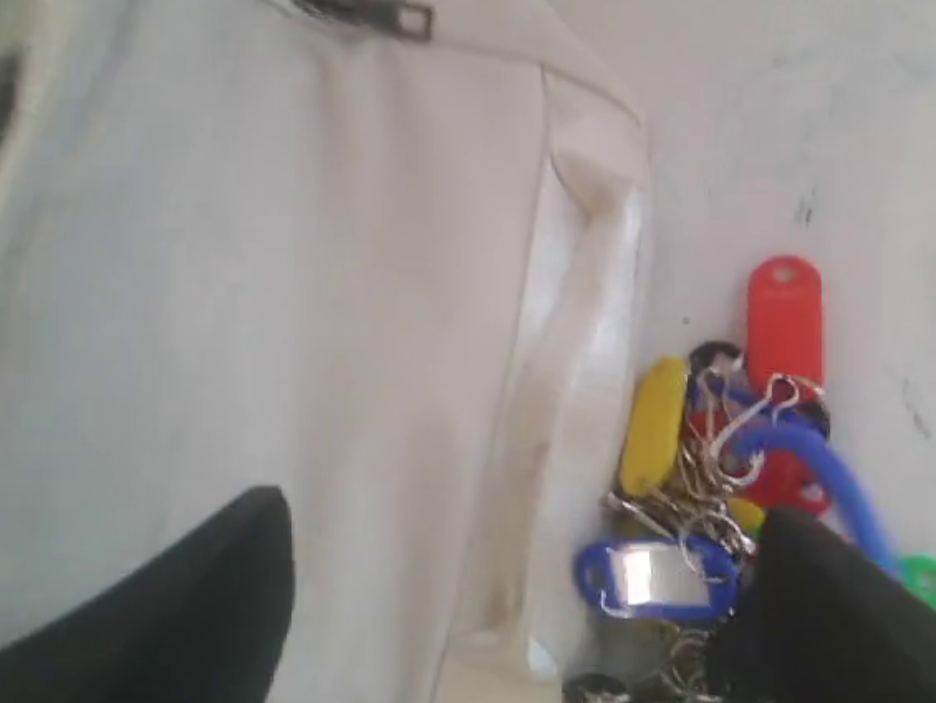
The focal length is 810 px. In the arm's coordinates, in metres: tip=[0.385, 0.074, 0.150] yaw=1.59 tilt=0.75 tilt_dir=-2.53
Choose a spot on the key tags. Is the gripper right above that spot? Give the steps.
Key tags: at (713, 475)
Going straight down, the gripper lands at: (701, 555)
Offset right in the picture ≈ 0.001 m
Offset up in the picture ≈ 0.021 m
Picture right, in the arm's axes = (cos(yaw), sin(yaw)) = (cos(1.59), sin(1.59)) = (-0.019, 1.000)
Picture up, in the arm's axes = (-sin(yaw), cos(yaw)) = (-1.000, -0.019)
Move = offset right × picture right + offset up × picture up = 0.001 × (-0.019, 1.000) + 0.021 × (-1.000, -0.019) = (-0.021, 0.001) m
New position = tip + move = (0.385, 0.074) + (-0.021, 0.001) = (0.364, 0.075) m
Distance to move = √((-0.021)² + 0.001²) = 0.021 m
Lined up (within 0.02 m)? 0.021 ≥ 0.02, so no
